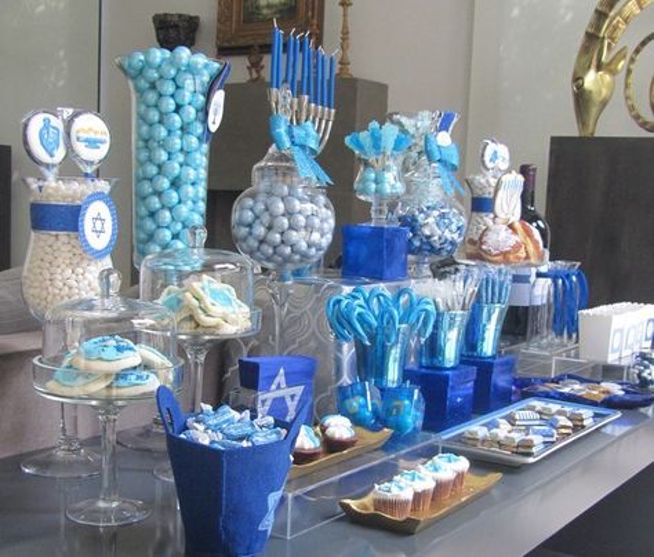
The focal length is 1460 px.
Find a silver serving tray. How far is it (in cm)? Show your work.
Pixel: (516, 458)
Edge pixels: (444, 446), (621, 414)
Size in the image = √((621 - 444)² + (446 - 414)²) = 180 px
Actual size ≈ 28.0 cm
Distance from the camera = focal length · actual size / size in the image = 1460 · 28.0 / 180 = 227.1 cm
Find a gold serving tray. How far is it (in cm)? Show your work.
Pixel: (424, 517)
Edge pixels: (355, 521), (501, 476)
Size in the image = √((501 - 355)² + (521 - 476)²) = 153 px
Actual size ≈ 20.3 cm
Distance from the camera = focal length · actual size / size in the image = 1460 · 20.3 / 153 = 193.7 cm
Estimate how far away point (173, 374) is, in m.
1.955
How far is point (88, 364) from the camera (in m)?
1.870
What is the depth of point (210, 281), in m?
2.199
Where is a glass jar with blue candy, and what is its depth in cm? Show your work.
Pixel: (171, 141)
Edge pixels: (163, 248), (177, 47)
Size in the image = √((177 - 163)² + (248 - 47)²) = 201 px
Actual size ≈ 32.2 cm
Distance from the camera = focal length · actual size / size in the image = 1460 · 32.2 / 201 = 233.9 cm
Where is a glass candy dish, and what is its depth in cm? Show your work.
Pixel: (108, 374)
Edge pixels: (105, 525), (108, 269)
Size in the image = √((108 - 105)² + (525 - 269)²) = 256 px
Actual size ≈ 33.9 cm
Distance from the camera = focal length · actual size / size in the image = 1460 · 33.9 / 256 = 193.3 cm
